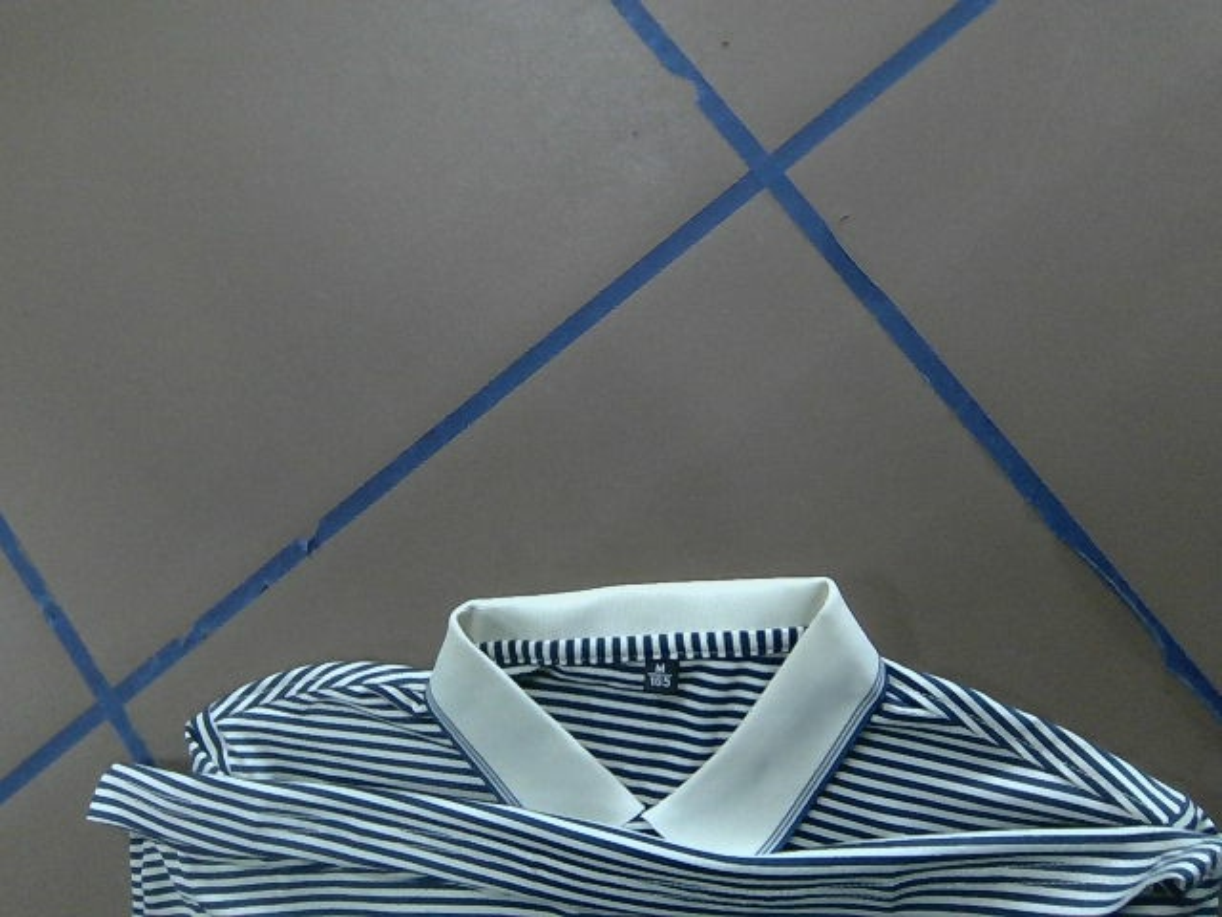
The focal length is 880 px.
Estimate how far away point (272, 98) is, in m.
0.429
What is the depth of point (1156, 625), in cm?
34.7
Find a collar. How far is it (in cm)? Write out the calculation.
Location: (739, 803)
Endpoints: (438, 716), (867, 716)
Size in pixels = 867 - 438 = 429 px
Real size ≈ 17.5 cm
Depth = focal length × real size / size in pixels = 880 × 17.5 / 429 = 35.9 cm
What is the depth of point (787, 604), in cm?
35.2
